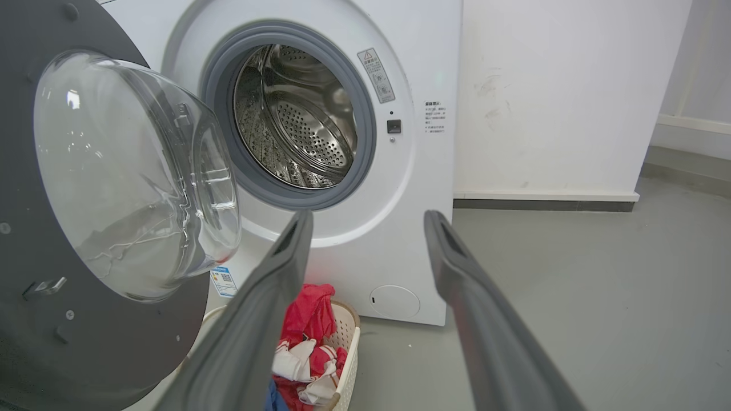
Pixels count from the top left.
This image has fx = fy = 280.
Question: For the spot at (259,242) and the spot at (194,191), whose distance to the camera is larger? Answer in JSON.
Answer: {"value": "spot at (259,242)"}

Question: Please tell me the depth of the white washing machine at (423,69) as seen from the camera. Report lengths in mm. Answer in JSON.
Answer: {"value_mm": 392}

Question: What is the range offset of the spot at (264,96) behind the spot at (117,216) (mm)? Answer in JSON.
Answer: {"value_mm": 592}

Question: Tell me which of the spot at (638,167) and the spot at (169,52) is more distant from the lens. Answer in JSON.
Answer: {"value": "spot at (638,167)"}

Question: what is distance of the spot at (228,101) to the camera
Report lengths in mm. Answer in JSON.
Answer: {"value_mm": 566}

